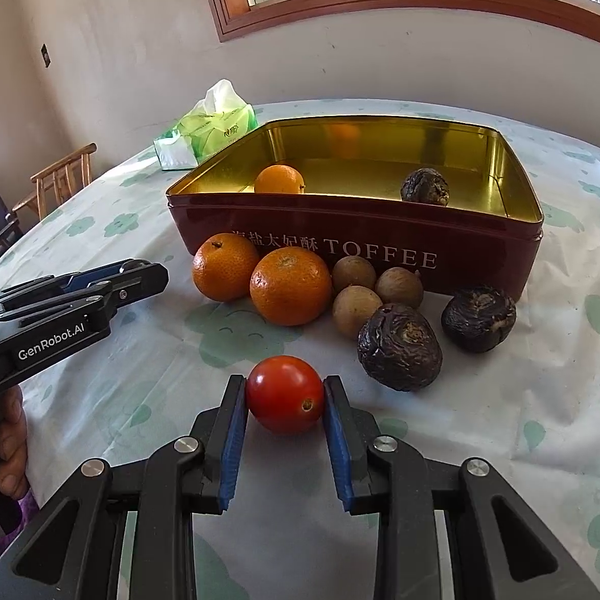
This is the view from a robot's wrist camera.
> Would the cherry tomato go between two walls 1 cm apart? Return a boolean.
false
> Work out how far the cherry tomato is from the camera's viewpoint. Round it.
~10 cm
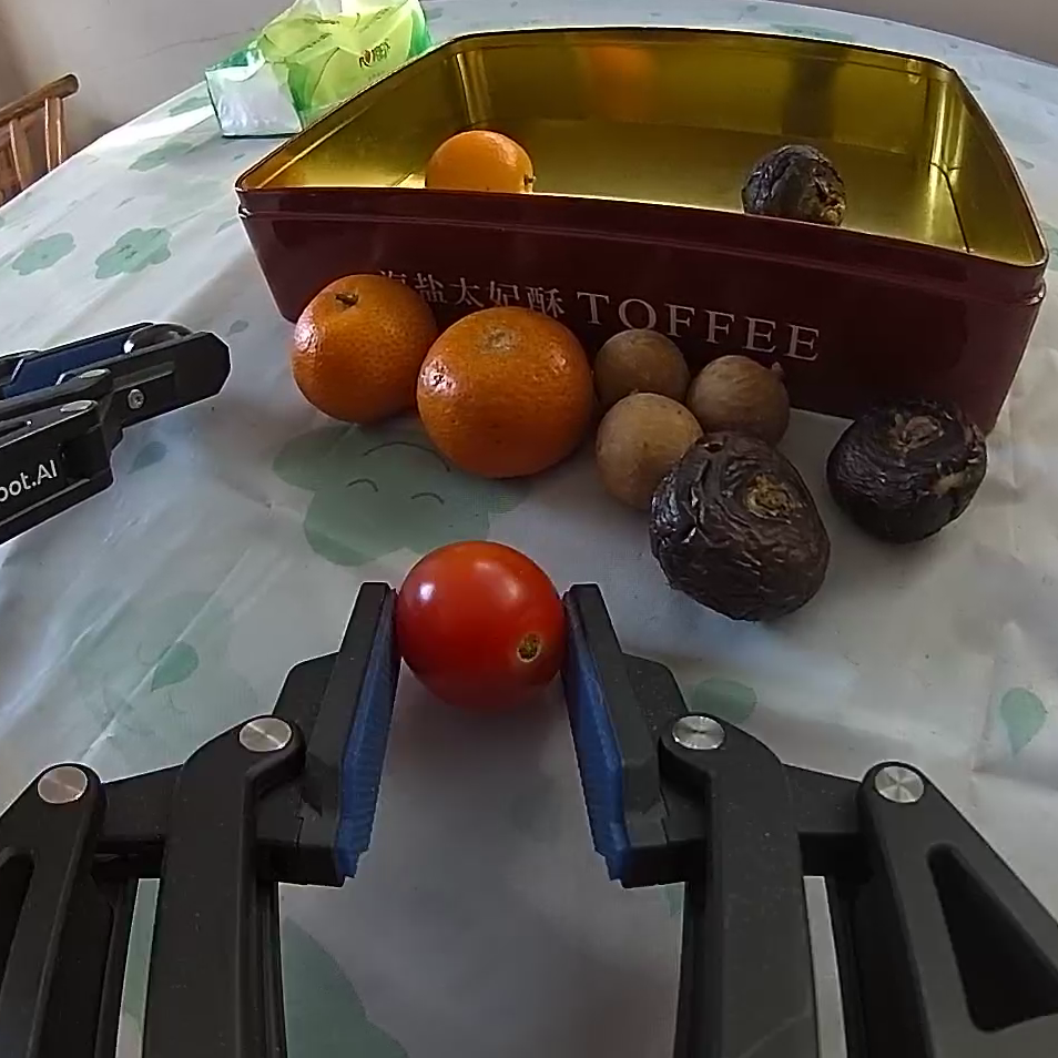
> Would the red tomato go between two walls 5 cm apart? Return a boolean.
true
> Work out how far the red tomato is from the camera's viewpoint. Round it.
~10 cm
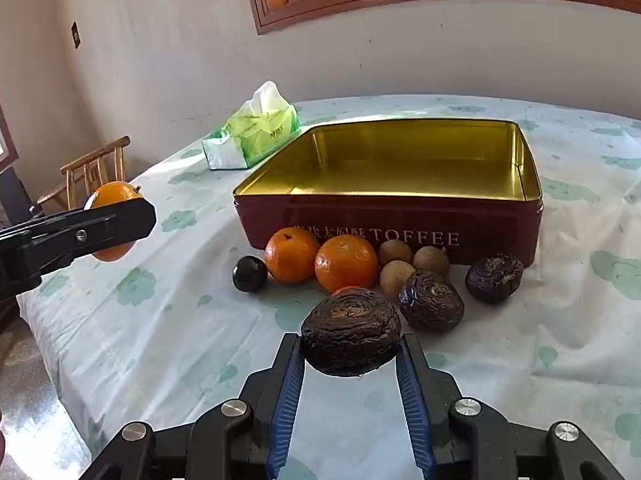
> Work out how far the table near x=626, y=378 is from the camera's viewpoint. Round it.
~13 cm
